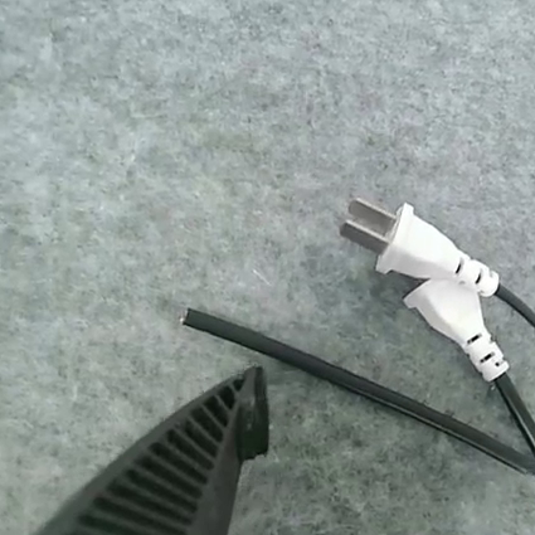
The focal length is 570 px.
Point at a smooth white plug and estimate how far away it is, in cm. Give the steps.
Position in the image: (448, 305)
Edge pixels: (425, 283), (504, 358)
Size in the image = sqrt((504 - 425)^2 + (358 - 283)^2) = 109 px
Real size ≈ 3.4 cm
Distance = focal length * real size / size in the image = 570 * 3.4 / 109 = 17.8 cm
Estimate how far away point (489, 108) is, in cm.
22.1
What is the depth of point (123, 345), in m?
0.157
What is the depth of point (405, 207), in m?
0.173
